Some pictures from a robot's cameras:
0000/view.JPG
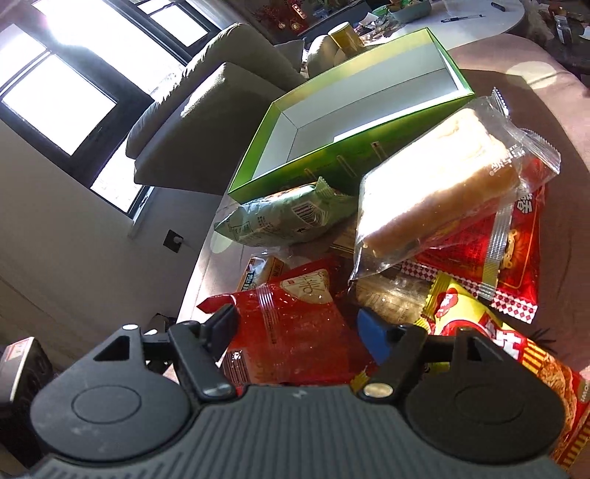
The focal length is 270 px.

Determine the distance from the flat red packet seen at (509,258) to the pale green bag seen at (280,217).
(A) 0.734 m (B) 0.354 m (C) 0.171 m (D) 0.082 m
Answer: C
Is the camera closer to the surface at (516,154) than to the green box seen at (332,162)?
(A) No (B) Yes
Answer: B
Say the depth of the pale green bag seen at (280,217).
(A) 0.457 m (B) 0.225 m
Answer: B
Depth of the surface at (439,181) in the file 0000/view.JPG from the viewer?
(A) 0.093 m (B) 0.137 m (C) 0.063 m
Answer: B
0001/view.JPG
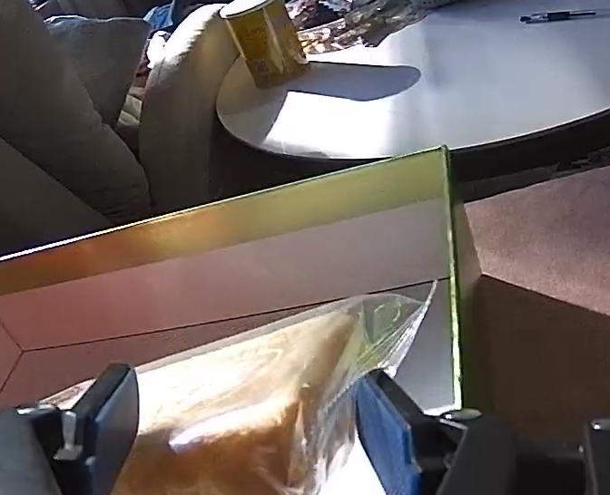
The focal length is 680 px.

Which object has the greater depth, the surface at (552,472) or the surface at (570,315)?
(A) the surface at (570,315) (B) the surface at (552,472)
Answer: A
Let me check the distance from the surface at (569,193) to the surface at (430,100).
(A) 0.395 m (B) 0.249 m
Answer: A
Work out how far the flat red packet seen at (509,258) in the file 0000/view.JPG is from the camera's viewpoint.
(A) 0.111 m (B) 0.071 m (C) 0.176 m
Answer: A
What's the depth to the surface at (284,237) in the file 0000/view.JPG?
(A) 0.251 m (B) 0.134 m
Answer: A
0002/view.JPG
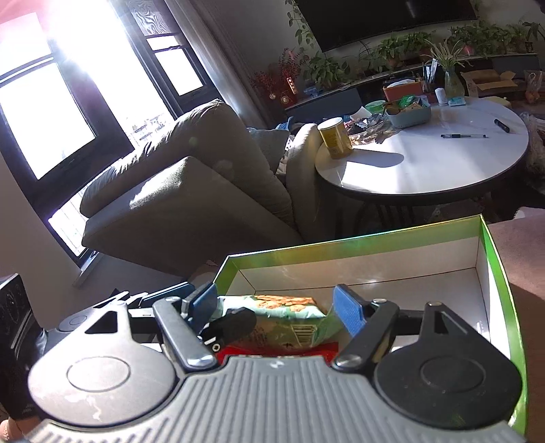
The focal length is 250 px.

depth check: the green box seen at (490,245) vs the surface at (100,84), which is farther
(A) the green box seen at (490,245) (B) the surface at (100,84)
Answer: B
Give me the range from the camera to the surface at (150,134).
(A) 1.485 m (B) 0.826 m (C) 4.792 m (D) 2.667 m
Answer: A
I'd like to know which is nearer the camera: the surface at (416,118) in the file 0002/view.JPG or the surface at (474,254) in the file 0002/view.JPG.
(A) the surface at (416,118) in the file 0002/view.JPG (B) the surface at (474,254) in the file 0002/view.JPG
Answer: B
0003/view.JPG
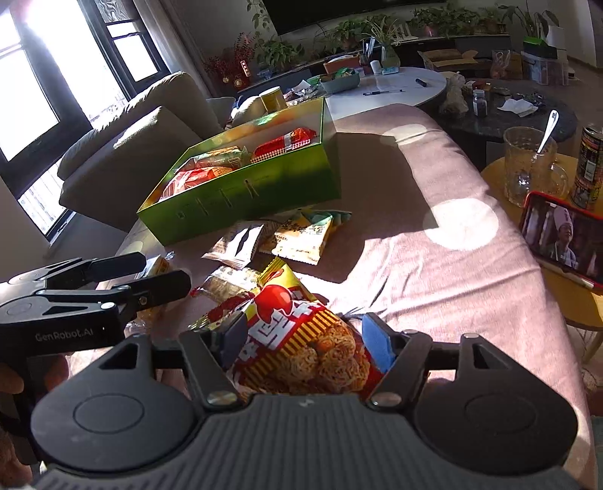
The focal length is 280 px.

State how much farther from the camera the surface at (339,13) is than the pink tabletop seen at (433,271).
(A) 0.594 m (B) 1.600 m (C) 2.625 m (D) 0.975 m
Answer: B
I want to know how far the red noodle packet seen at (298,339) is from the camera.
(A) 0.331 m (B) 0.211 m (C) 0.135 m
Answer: C
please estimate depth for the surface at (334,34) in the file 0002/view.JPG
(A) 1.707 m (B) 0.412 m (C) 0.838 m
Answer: A
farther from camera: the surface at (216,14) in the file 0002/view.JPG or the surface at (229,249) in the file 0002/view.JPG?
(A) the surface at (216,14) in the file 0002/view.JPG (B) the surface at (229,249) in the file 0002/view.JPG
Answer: A
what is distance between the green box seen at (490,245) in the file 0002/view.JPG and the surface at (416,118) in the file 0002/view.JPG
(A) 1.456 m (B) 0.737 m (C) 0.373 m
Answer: B
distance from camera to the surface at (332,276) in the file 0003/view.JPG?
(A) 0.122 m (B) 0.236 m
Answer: B
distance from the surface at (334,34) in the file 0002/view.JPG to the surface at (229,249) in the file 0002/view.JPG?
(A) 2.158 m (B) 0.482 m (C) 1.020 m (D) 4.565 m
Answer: A
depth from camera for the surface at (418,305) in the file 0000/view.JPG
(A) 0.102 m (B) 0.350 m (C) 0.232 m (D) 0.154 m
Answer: D
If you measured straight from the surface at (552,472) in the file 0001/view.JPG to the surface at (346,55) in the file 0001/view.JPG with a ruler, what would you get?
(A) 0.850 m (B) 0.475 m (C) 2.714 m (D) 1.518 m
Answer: A
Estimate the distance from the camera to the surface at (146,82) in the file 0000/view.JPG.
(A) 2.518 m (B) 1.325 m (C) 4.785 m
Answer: B
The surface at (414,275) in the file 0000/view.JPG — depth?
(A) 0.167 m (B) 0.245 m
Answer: A
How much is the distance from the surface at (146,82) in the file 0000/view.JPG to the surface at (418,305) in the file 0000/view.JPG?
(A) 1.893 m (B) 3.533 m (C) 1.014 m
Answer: A
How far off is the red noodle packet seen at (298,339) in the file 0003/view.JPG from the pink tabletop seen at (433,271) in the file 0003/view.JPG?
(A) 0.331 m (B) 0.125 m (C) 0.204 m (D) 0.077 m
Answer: B
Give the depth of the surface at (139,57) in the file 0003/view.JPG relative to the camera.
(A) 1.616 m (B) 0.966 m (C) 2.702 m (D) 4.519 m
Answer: A
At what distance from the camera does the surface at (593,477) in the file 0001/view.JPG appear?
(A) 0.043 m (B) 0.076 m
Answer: B
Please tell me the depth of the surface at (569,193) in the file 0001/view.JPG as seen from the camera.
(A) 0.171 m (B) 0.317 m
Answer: B
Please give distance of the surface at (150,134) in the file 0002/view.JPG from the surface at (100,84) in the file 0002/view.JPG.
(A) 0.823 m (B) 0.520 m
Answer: B
